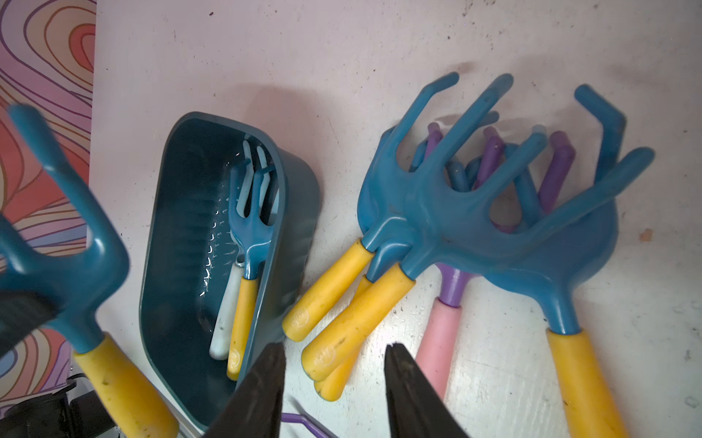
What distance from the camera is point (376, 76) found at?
20.0cm

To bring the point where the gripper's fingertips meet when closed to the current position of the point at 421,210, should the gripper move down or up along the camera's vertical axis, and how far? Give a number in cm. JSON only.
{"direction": "up", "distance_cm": 5.5}

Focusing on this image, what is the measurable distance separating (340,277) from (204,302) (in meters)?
0.23

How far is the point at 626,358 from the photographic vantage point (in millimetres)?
133

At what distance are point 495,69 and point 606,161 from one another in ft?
0.26

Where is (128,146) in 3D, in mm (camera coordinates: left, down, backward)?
(358, -114, -414)

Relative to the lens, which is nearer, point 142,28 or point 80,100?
point 142,28

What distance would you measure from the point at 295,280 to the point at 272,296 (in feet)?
0.10

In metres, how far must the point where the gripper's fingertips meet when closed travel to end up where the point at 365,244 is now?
0.08

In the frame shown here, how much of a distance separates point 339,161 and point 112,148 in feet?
1.57

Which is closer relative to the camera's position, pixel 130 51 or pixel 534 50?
pixel 534 50

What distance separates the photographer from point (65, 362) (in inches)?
22.63

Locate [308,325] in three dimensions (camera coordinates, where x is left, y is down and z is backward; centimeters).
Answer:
(2.4, 7.4, -18.2)

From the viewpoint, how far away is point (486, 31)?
163 millimetres

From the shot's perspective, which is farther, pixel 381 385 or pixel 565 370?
pixel 381 385

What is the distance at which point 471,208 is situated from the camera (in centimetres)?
12.7

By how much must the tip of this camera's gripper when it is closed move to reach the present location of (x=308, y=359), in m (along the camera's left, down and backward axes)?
(0.022, 0.037, -0.069)

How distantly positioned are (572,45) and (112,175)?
0.63m

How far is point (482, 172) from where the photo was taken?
148 mm

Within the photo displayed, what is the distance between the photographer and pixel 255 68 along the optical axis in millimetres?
267

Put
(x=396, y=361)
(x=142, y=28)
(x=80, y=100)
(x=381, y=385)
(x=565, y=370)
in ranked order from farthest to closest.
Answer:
(x=80, y=100)
(x=142, y=28)
(x=381, y=385)
(x=565, y=370)
(x=396, y=361)

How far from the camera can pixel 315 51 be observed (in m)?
0.23

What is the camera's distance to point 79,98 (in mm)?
515

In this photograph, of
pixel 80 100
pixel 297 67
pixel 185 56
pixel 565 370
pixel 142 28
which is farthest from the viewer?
pixel 80 100

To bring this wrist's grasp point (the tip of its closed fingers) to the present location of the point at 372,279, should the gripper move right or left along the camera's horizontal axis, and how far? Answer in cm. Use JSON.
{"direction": "right", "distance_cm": 2.0}

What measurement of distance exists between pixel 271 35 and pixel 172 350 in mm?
336

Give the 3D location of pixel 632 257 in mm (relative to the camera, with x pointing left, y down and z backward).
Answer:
(-156, 19, -131)
